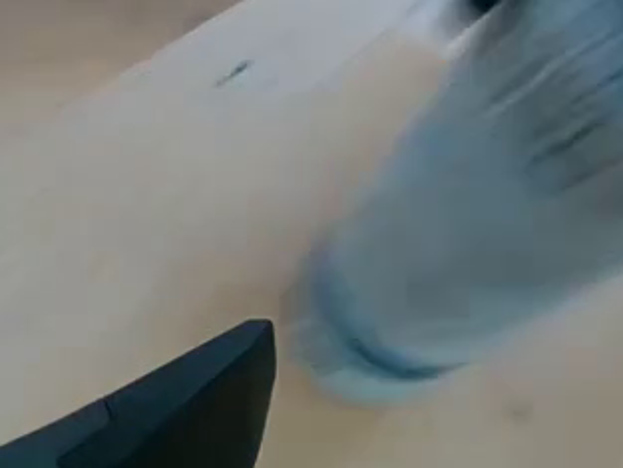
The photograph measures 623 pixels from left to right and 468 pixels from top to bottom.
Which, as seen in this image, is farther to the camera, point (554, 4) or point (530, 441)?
point (530, 441)

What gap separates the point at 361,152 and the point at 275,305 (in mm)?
76

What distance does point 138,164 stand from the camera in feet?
0.725

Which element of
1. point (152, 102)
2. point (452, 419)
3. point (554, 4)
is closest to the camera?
point (554, 4)

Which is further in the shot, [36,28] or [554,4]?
[36,28]

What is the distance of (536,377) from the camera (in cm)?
23.2

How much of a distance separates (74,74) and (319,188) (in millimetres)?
90

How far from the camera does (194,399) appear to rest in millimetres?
81

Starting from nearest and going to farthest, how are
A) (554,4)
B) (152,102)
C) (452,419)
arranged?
(554,4) < (452,419) < (152,102)

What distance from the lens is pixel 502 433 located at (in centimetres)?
21.7

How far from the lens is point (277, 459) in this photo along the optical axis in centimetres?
19.1

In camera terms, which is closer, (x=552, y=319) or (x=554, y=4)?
(x=554, y=4)

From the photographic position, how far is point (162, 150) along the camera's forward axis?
8.90 inches

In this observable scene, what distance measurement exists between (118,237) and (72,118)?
45 millimetres

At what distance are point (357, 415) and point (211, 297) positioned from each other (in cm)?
5.9

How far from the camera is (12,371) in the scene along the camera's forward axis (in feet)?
0.595

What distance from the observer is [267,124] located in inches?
9.67

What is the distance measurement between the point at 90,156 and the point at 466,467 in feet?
0.517

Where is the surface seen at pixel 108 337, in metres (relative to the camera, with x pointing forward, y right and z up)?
(0.193, -0.056, -0.029)

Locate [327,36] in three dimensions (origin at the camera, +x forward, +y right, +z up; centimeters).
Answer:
(27.8, 0.8, 8.4)

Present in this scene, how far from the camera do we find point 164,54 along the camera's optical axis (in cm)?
24.5

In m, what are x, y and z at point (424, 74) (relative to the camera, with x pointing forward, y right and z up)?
(0.287, 0.052, 0.072)

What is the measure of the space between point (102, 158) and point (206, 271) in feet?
0.162
